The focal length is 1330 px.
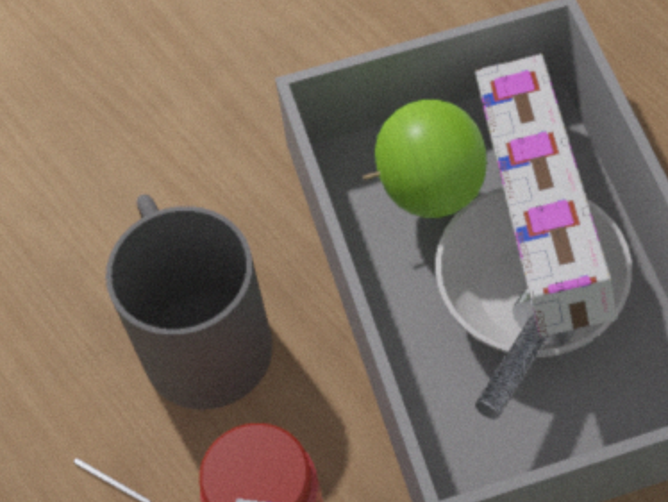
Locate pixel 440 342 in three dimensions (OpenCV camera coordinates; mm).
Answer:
(66, 56, 819)

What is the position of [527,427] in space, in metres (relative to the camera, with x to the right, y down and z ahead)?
(0.115, 0.105, 0.787)

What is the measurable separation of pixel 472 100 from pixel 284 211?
0.495ft

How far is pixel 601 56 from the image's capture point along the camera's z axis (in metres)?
0.830

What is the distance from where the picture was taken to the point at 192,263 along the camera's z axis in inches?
31.99

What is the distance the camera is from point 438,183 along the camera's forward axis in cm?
78.6

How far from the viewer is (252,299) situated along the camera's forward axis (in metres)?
0.749

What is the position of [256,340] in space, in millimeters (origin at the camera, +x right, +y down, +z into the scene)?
(-45, 52, 779)

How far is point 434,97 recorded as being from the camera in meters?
0.894

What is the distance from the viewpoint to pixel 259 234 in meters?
0.870

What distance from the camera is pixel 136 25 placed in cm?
96.2

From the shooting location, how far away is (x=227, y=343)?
0.750 m

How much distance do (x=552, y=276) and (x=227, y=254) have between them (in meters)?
0.195

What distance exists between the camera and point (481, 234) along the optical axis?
83.7 cm
